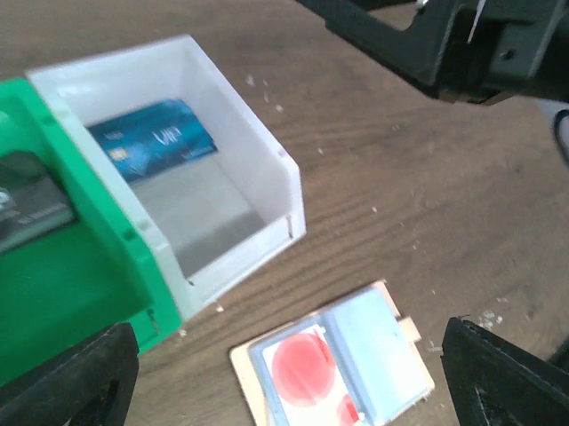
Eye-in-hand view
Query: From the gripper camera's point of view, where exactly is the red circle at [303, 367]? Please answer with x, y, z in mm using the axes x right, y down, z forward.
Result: (12, 119, 271)
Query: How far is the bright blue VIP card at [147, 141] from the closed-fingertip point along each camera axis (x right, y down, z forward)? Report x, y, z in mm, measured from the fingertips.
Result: (-115, -95, 186)
